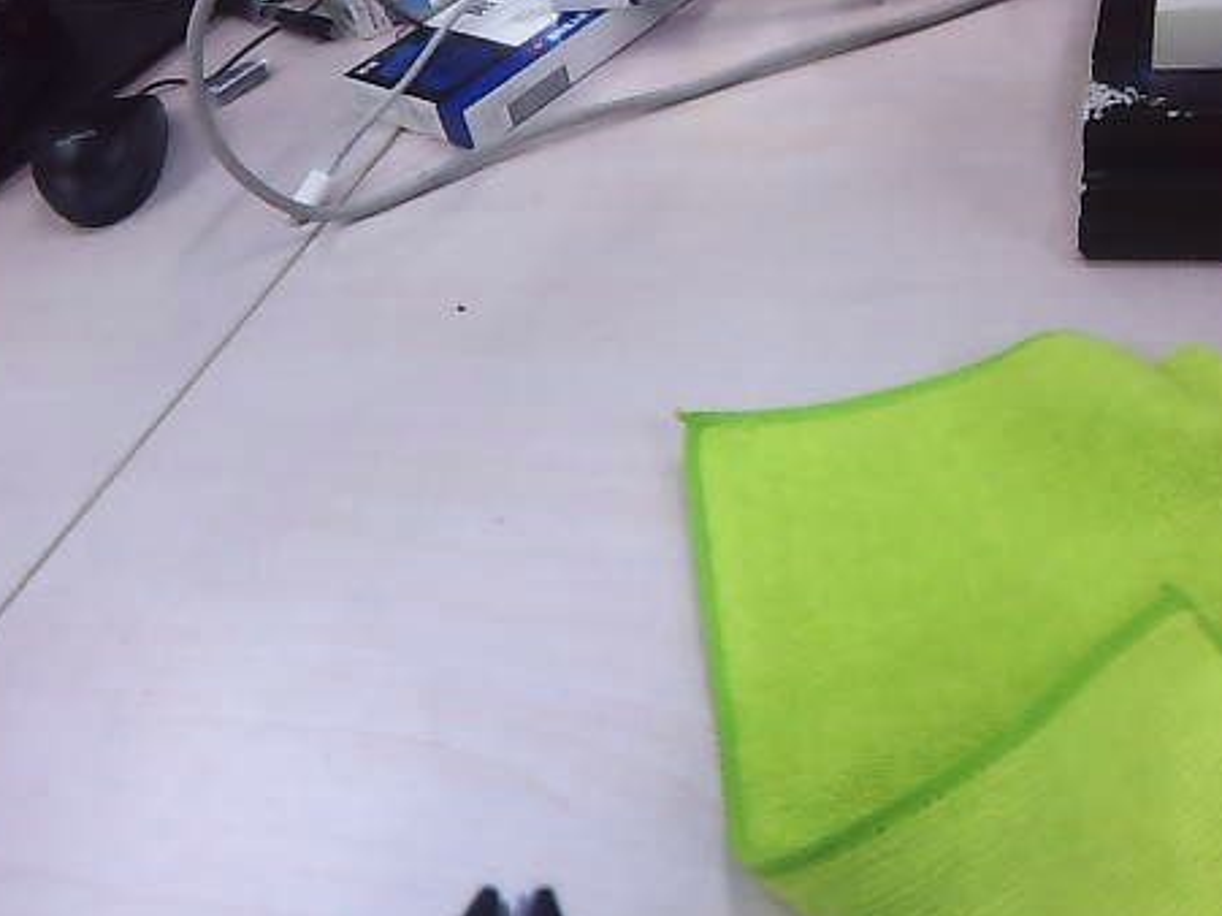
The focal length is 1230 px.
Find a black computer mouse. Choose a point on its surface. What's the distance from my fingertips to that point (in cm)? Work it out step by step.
Where the fingertips would meet: at (512, 904), depth ≈ 9.6 cm
Black computer mouse: at (98, 163), depth ≈ 59.8 cm
Ahead = object depth - fingertip depth = 59.8 - 9.6 = 50.2 cm
Right of the fingertips ≈ -24.7 cm
Down from the fingertips ≈ -16.3 cm
Total distance = √(ahead² + right² + down²) = √(50.2² + (-24.7)² + (-16.3)²) = 58.3 cm
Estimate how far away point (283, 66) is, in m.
0.701
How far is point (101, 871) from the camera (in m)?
0.326
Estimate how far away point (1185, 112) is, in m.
0.381
